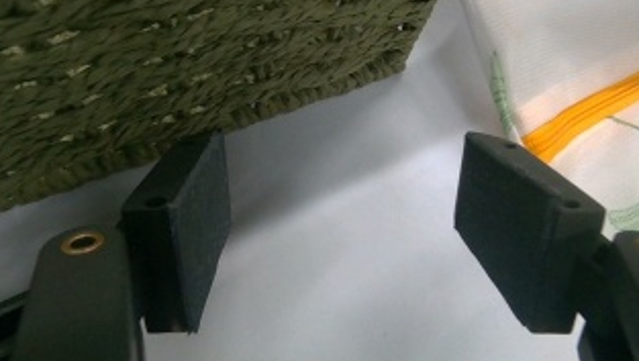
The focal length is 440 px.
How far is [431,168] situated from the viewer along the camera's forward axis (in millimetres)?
150

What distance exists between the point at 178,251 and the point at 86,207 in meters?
0.064

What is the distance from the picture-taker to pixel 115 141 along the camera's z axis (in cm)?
11.6

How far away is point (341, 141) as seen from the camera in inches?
5.85

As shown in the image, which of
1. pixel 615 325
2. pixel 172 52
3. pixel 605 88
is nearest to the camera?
pixel 615 325

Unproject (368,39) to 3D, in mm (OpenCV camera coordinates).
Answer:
(15, -45, 140)

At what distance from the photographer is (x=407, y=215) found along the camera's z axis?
0.141 meters

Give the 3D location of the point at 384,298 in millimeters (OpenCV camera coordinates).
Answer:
(19, 34, 127)

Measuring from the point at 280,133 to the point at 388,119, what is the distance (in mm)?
39

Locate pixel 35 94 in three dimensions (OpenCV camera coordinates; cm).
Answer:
(-5.8, -1.7, 8.9)

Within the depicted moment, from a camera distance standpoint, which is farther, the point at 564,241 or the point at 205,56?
the point at 205,56

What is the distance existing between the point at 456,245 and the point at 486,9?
0.372 ft

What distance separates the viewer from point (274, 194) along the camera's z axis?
13.6 centimetres

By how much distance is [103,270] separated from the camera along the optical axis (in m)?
0.065

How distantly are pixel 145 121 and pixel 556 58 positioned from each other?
166mm

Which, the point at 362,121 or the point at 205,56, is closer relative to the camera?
the point at 205,56

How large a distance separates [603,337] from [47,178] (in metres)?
0.127

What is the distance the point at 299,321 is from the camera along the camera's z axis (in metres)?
0.121

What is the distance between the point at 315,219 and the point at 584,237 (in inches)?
2.93

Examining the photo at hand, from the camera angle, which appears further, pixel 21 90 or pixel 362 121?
pixel 362 121

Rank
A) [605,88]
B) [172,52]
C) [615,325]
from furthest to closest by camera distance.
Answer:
[605,88], [172,52], [615,325]

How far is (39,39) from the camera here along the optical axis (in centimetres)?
7.8

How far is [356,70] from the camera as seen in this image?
0.151 metres
